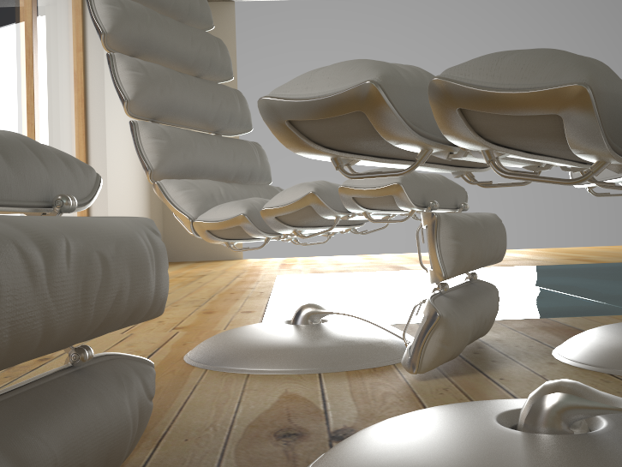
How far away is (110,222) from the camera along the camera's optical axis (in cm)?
78

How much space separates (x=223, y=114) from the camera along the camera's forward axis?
192cm

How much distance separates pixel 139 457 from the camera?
3.18 feet

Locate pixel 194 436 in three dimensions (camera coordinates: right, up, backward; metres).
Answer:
(-0.16, -0.28, -1.06)

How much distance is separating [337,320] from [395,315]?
24.6 inches

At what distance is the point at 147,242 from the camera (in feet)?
2.68

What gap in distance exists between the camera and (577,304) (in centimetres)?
246

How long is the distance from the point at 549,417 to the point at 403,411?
0.39 metres

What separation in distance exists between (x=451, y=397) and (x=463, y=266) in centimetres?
25

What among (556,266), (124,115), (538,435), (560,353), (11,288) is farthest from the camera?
(124,115)

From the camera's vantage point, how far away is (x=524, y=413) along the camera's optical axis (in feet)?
2.64

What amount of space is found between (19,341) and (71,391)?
0.20 m

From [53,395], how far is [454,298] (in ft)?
3.07

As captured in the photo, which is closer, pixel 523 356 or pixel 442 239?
pixel 442 239

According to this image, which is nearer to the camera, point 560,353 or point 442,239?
point 442,239

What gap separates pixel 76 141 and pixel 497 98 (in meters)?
4.65

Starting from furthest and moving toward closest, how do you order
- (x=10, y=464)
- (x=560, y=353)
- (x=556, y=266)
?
(x=556, y=266) > (x=560, y=353) > (x=10, y=464)

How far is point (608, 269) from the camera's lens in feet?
13.2

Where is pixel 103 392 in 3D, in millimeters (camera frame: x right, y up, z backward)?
(-212, -162, -784)

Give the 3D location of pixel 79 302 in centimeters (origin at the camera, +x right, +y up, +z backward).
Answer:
(-20, -6, -65)

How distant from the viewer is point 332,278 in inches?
163

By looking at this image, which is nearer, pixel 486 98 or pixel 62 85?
pixel 486 98

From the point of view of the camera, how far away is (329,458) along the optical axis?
842mm
